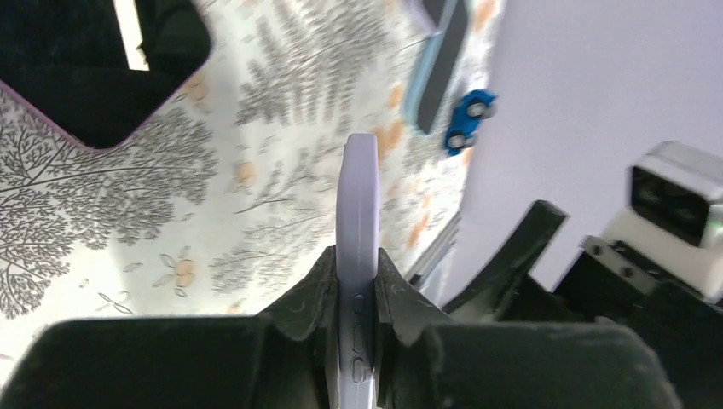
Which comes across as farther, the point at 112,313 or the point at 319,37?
the point at 319,37

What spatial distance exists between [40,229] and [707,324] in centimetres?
28.2

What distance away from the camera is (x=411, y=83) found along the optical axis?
356 millimetres

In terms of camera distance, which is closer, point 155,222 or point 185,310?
point 155,222

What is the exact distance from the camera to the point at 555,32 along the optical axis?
0.553 metres

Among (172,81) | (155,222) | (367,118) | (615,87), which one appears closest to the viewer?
(172,81)

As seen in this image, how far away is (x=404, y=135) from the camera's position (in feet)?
1.260

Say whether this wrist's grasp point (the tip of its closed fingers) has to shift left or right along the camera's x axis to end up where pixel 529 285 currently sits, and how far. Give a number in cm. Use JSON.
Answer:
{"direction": "right", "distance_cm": 11.1}

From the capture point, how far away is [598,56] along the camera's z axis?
0.537m

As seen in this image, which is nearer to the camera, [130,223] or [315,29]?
[130,223]

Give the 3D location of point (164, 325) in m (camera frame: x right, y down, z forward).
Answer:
(-0.019, 0.011, 0.034)

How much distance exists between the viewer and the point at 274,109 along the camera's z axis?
211 mm

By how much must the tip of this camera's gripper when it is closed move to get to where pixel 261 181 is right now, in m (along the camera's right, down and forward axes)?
(-0.059, -0.035, 0.072)

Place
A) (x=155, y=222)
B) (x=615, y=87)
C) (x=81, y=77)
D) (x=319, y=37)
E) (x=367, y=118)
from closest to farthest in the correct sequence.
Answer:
(x=81, y=77)
(x=155, y=222)
(x=319, y=37)
(x=367, y=118)
(x=615, y=87)

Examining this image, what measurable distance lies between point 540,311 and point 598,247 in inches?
2.08

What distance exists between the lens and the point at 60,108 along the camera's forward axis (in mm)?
119

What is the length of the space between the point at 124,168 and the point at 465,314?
7.77 inches

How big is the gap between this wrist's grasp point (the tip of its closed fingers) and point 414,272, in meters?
0.459

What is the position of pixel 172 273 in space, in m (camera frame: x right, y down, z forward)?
(-0.097, 0.033, 0.186)

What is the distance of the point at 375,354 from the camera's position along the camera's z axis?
10.5 cm

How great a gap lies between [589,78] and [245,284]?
0.583 meters

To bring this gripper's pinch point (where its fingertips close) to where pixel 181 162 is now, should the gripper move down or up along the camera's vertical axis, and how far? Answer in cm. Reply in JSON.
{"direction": "up", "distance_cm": 4.0}

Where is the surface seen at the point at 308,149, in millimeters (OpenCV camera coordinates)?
(-38, -40, 251)

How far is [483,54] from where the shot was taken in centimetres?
54.3

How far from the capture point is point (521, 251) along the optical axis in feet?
0.748

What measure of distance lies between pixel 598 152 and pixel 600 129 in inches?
1.49

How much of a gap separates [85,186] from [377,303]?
0.405 feet
